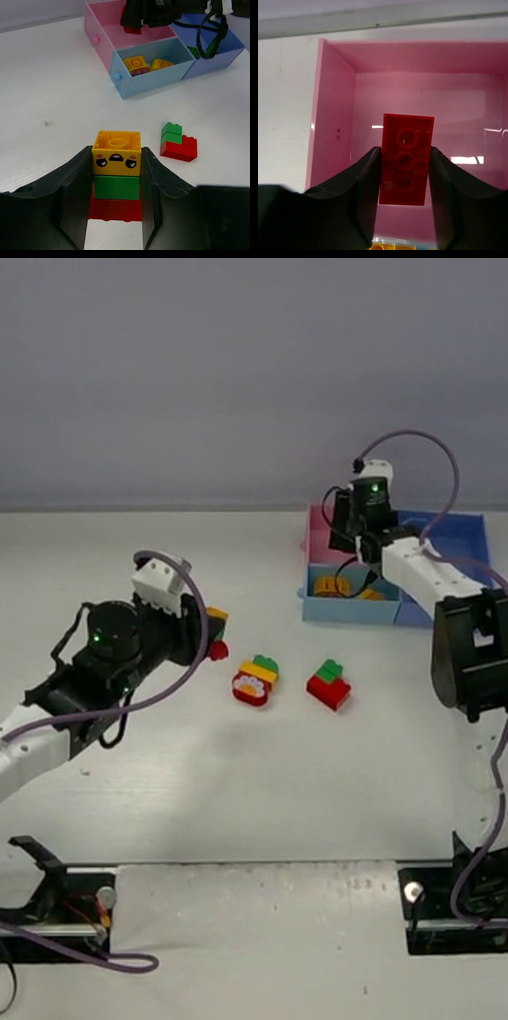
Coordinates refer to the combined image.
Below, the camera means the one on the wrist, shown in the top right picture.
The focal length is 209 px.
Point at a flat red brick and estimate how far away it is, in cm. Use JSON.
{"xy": [406, 157], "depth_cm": 13.4}
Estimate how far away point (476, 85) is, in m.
0.215
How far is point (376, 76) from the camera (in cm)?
22.9
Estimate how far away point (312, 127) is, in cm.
15.6
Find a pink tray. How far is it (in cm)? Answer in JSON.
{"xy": [334, 102], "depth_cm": 18.4}
